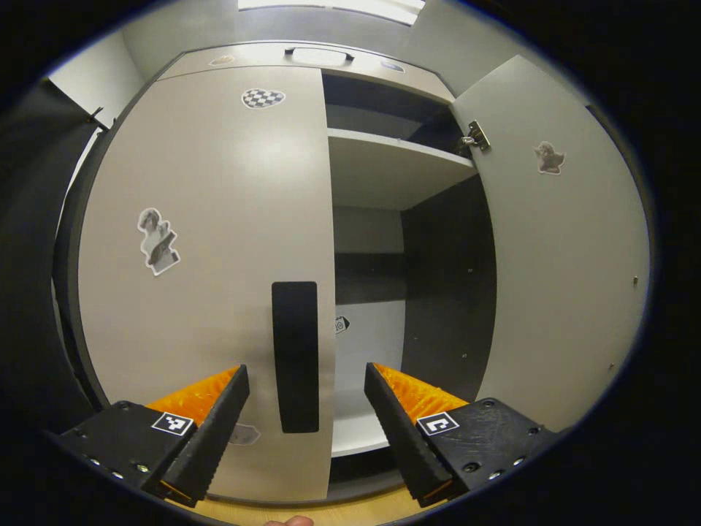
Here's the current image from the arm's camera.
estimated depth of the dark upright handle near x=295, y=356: 136 mm
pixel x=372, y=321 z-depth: 491 mm
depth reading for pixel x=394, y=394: 102 mm
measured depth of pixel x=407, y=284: 508 mm
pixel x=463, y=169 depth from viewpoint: 291 mm
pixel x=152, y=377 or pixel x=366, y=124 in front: pixel x=152, y=377
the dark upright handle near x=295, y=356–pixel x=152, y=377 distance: 136 mm
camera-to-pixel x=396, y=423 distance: 80 mm
